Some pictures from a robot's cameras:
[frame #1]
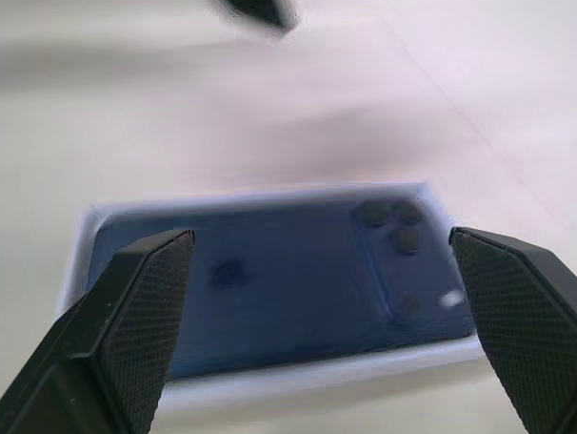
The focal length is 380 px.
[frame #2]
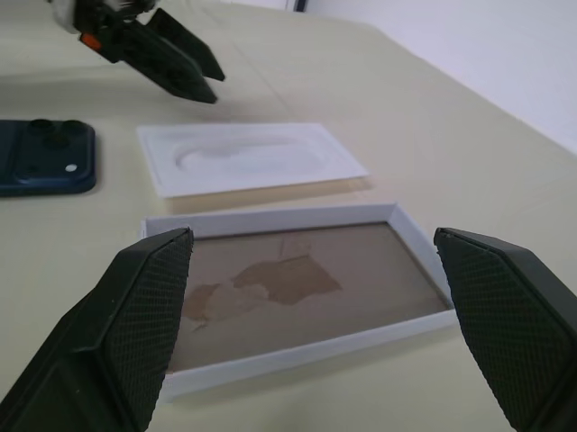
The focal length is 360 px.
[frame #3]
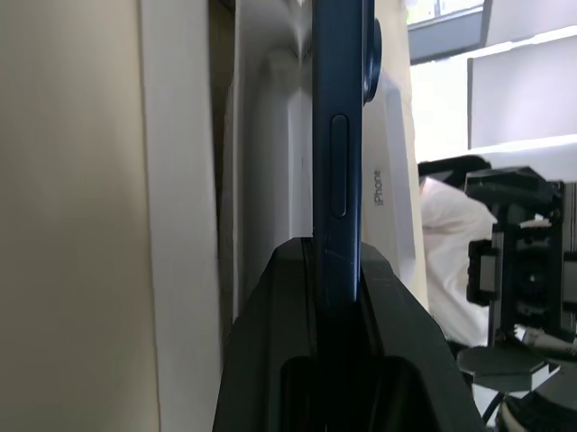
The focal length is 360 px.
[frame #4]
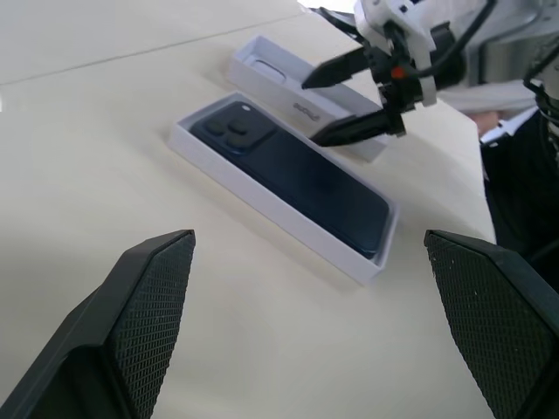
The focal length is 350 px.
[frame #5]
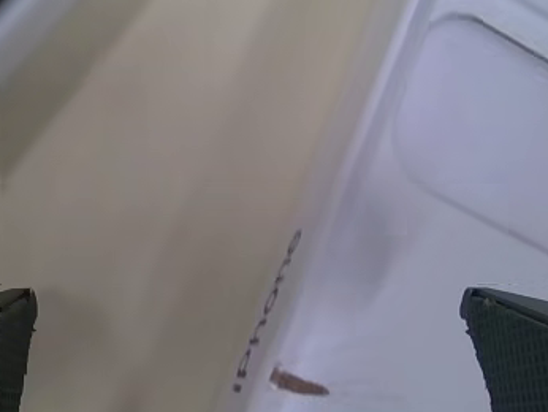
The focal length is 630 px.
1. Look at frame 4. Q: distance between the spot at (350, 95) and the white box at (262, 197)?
About 21.0 centimetres apart.
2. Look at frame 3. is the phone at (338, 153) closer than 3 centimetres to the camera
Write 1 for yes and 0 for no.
0
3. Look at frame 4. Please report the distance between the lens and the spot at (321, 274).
Roughly 23.2 centimetres from the viewpoint.
